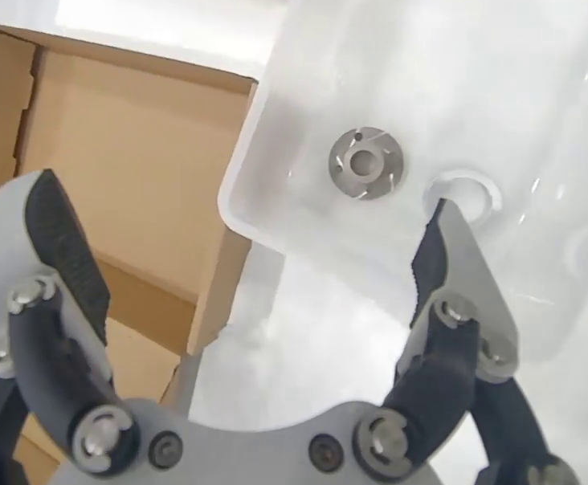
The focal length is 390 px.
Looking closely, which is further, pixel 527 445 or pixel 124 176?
pixel 124 176

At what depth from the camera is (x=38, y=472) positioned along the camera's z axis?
37.3 centimetres

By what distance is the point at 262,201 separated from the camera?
0.256 m

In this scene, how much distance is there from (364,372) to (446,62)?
9.68 inches

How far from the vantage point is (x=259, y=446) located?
65mm

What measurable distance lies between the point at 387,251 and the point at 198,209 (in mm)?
163

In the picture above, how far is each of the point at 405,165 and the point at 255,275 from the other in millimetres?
151

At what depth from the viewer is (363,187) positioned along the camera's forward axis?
0.295 metres

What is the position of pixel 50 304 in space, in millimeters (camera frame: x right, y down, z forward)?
(-52, 14, 78)

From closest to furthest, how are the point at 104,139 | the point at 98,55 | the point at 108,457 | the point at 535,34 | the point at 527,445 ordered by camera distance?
1. the point at 108,457
2. the point at 527,445
3. the point at 535,34
4. the point at 98,55
5. the point at 104,139

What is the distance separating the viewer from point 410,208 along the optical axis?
0.993 feet

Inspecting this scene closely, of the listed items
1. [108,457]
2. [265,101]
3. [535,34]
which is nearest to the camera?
[108,457]

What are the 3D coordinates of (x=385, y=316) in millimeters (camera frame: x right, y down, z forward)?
(69, 56, 322)

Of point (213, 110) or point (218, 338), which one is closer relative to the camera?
point (213, 110)

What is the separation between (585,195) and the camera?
27.7 cm

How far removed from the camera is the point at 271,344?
1.142 ft

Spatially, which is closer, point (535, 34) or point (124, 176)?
point (535, 34)

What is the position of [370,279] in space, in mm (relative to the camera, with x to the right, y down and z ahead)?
(59, 27, 320)

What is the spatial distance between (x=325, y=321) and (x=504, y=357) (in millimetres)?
245

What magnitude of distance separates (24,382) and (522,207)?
30.6cm

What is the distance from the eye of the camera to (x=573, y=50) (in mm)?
262

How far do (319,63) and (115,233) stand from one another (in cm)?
25.1

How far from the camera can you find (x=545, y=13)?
10.25 inches
